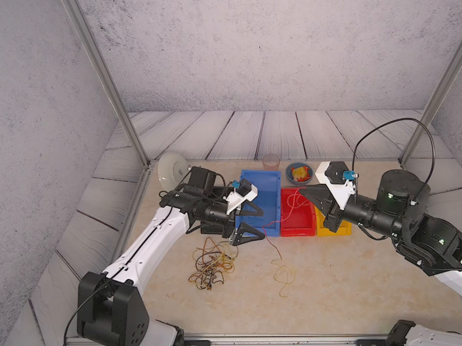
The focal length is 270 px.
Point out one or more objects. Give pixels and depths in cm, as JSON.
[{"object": "tangled cable bundle", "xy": [212, 262], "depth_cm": 90.4}, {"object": "yellow cable", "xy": [294, 257], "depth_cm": 94.8}, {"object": "red yellow snack packet", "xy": [302, 173], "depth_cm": 113.6}, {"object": "blue bowl", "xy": [302, 173], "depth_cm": 113.6}, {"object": "pink plastic cup", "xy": [270, 163], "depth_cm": 114.7}]
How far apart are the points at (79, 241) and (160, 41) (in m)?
0.673
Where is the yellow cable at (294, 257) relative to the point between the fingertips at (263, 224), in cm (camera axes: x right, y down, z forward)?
10.9, 15.1, 23.5
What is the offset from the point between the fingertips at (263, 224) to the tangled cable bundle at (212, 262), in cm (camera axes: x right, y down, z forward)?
-16.7, 15.4, 19.1
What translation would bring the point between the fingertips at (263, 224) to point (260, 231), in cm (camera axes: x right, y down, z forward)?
-0.8, 1.0, -3.5
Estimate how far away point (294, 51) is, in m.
0.909
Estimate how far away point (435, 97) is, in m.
1.010
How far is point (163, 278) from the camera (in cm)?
89.4
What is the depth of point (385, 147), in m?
1.221
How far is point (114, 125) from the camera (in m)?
1.034
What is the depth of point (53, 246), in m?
0.720
